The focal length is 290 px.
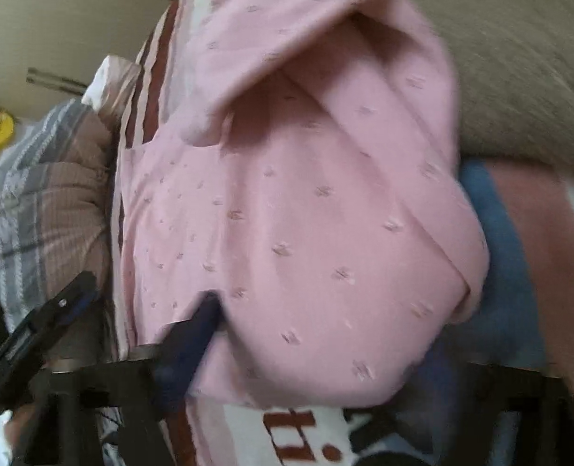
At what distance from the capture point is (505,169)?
8.2 cm

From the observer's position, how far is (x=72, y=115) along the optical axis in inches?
18.91

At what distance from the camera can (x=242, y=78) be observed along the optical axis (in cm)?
9.4

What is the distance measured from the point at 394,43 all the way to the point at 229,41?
69 millimetres

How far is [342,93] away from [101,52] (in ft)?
6.083

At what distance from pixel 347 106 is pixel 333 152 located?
1.8cm

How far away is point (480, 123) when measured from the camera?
0.071m

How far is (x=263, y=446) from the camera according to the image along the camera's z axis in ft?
0.500

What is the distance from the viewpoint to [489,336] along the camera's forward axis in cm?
8.1

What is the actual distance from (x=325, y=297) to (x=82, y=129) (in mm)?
681

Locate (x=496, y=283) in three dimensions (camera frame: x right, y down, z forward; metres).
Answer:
(0.074, 0.019, 0.082)

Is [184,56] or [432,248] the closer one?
[432,248]

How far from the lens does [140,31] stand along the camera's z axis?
1169 millimetres

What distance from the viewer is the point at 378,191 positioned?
91 millimetres

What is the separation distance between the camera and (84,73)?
1258mm

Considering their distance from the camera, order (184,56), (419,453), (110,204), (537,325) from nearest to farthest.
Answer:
1. (537,325)
2. (419,453)
3. (184,56)
4. (110,204)

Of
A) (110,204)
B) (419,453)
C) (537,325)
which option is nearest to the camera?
(537,325)

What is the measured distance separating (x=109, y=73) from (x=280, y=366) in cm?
76.2

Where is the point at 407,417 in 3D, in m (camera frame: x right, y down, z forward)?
(0.050, 0.081, 0.099)

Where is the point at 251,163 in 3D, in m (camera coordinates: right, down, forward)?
(-0.015, -0.030, 0.122)

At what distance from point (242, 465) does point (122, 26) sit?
1.829 metres

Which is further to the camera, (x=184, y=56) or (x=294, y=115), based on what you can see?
(x=184, y=56)

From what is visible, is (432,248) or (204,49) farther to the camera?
(204,49)
